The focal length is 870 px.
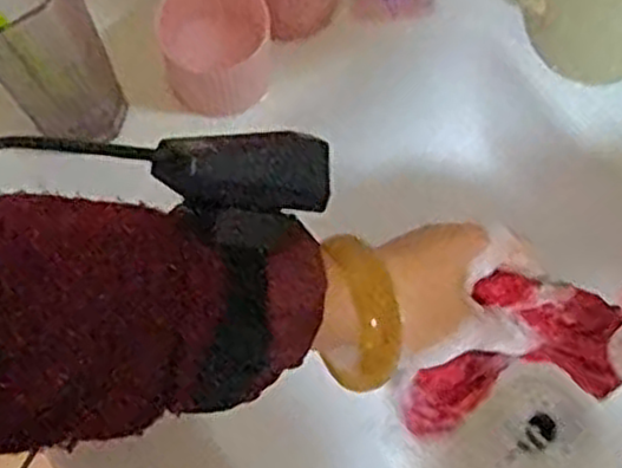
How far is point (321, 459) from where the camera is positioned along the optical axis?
0.54 meters

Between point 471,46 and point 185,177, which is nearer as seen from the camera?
point 185,177

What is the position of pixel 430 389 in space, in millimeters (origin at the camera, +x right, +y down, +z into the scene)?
(71, 94, 519)

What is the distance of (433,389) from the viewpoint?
51.9 cm

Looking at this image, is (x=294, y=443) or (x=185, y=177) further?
(x=294, y=443)

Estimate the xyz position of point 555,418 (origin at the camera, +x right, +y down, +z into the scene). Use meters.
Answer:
(0.166, 0.127, 0.591)

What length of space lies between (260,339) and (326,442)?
207mm

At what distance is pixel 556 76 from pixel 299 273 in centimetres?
26.4

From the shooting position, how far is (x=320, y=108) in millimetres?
542

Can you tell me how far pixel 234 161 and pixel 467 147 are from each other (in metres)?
0.25

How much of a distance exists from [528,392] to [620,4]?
0.872 feet

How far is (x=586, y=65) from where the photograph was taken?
0.51 metres

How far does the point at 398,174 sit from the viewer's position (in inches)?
22.75

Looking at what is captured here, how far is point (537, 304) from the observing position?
423 mm

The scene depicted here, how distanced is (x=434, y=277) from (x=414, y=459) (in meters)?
0.21

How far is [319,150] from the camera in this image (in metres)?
0.38

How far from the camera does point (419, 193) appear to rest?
1.909ft

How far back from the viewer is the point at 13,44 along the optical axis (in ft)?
1.35

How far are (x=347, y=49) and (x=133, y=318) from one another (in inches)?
10.45

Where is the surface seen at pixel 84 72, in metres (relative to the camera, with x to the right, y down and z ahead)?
(-0.116, -0.081, 0.450)
